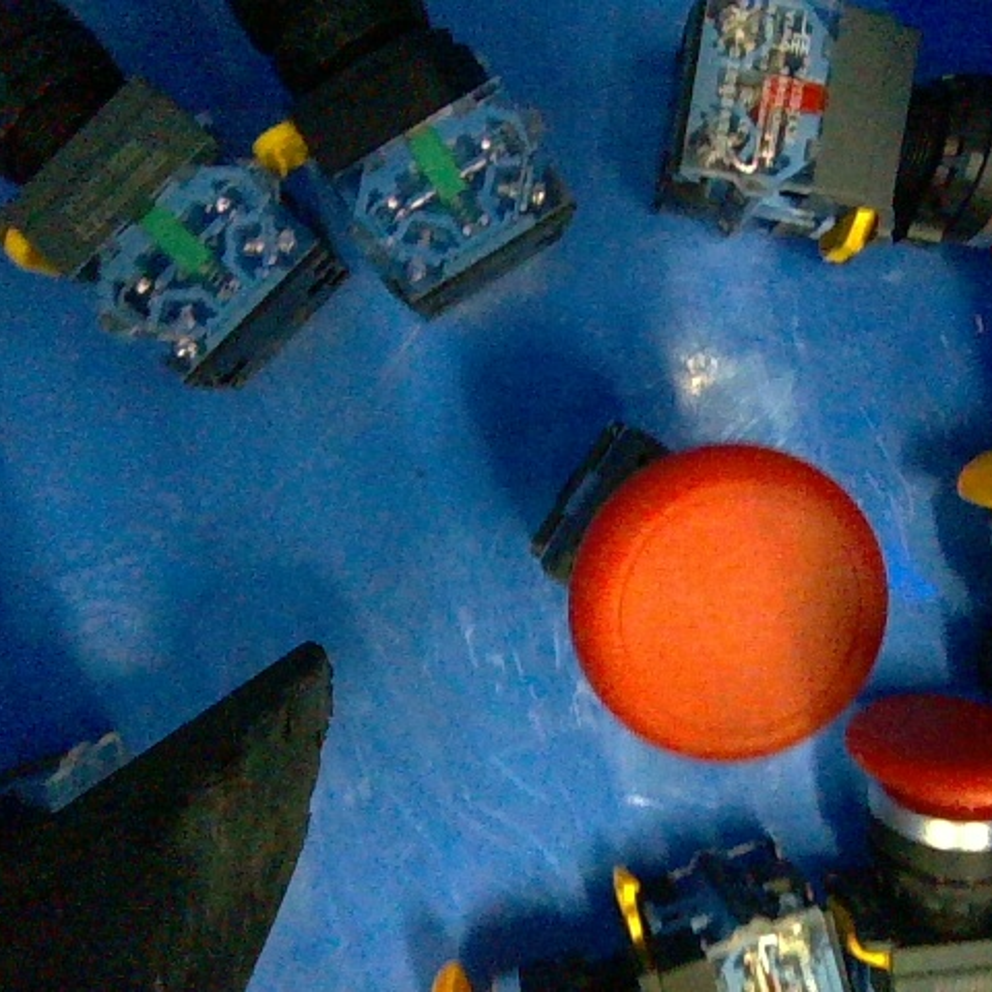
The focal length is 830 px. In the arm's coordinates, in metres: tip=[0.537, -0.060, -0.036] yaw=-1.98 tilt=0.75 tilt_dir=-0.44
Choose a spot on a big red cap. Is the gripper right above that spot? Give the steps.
Big red cap: pixel (728, 600)
Going straight down, the gripper lands at: (665, 682)
Error right in the image: about 0.006 m
Error up in the image: about 0.008 m
Image right, in the arm's axes = (cos(yaw), sin(yaw)) = (cos(-1.98), sin(-1.98)) = (-0.398, -0.917)
Image up, in the arm's axes = (-sin(yaw), cos(yaw)) = (0.917, -0.398)
Move = error right * image right + error up * image up = 0.006 * (-0.398, -0.917) + 0.008 * (0.917, -0.398) = (0.005, -0.009) m
New position = tip + move = (0.537, -0.060) + (0.005, -0.009) = (0.542, -0.069) m
Distance to move = sqrt(0.005^2 + (-0.009)^2) = 0.010 m
Lined up (within 0.02 m)? 0.010 < 0.02, so yes
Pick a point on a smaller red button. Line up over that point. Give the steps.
Smaller red button: pixel (933, 753)
Going straight down, the gripper lands at: (665, 682)
Error right in the image: about 0.057 m
Error up in the image: about -0.011 m
Image right, in the arm's axes = (cos(yaw), sin(yaw)) = (cos(-1.98), sin(-1.98)) = (-0.398, -0.917)
Image up, in the arm's axes = (-sin(yaw), cos(yaw)) = (0.917, -0.398)
Move = error right * image right + error up * image up = 0.057 * (-0.398, -0.917) + (-0.011) * (0.917, -0.398) = (-0.033, -0.048) m
New position = tip + move = (0.537, -0.060) + (-0.033, -0.048) = (0.504, -0.108) m
Distance to move = sqrt((-0.033)^2 + (-0.048)^2) = 0.058 m
Lined up before the move (within 0.02 m)? 0.058 >= 0.02, so no
